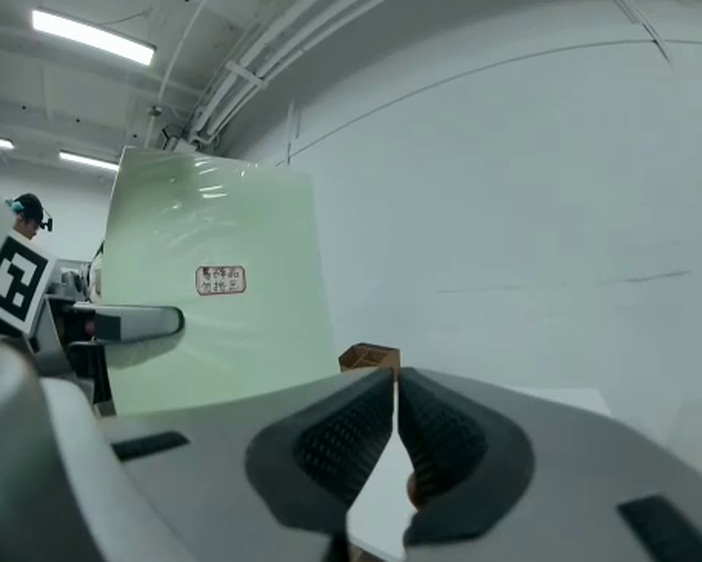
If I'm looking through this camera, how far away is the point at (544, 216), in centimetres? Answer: 65.2 centimetres.
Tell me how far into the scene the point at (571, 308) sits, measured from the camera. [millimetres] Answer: 597 millimetres.
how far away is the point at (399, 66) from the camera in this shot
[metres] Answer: 1.070 metres.
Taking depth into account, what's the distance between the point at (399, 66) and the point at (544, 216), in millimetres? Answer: 1256 millimetres.
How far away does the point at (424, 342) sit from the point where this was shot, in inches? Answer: 39.1 inches.
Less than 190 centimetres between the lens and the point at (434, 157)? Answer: Yes.
